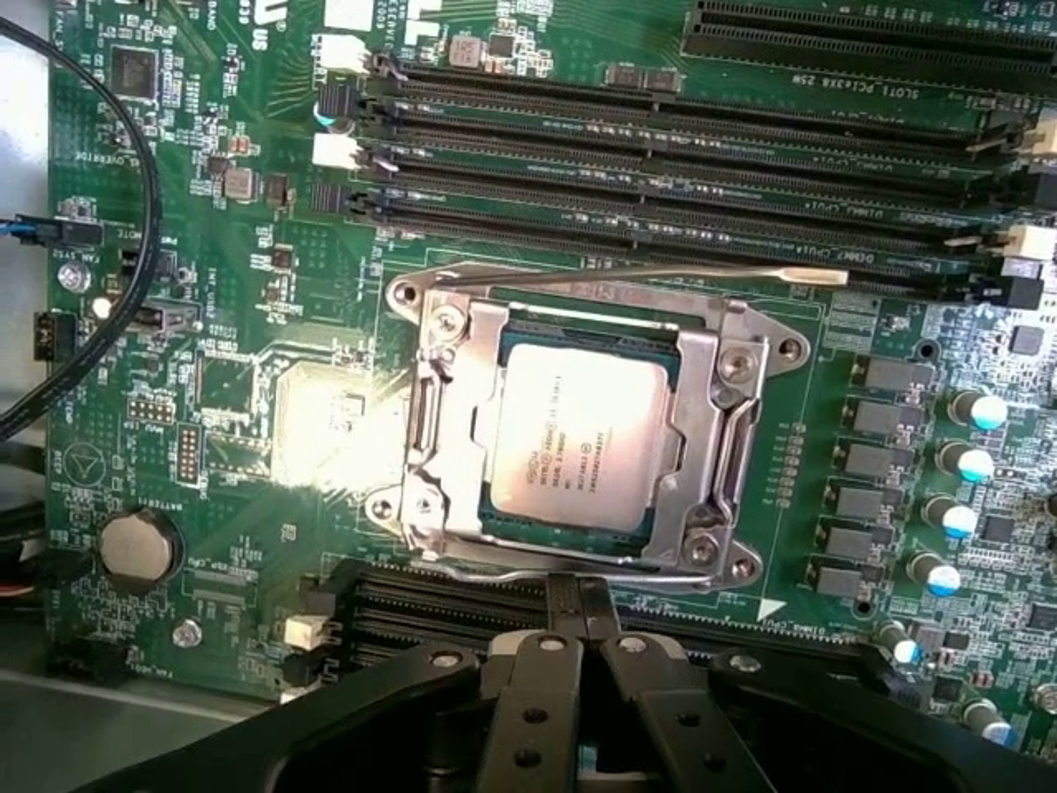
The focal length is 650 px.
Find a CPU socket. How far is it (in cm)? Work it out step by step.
Location: (578, 420)
Opposite edges: (409, 412), (748, 456)
Span in the image = √((748 − 409)² + (456 − 412)²) = 342 px
Real span ≈ 8.3 cm
Depth = focal length × real span ÷ span in the image = 650 × 8.3 ÷ 342 = 15.8 cm
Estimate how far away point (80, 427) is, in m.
0.176
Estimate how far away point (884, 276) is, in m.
0.148
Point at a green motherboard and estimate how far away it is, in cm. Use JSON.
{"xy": [243, 417], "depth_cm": 17.1}
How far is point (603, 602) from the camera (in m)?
0.134
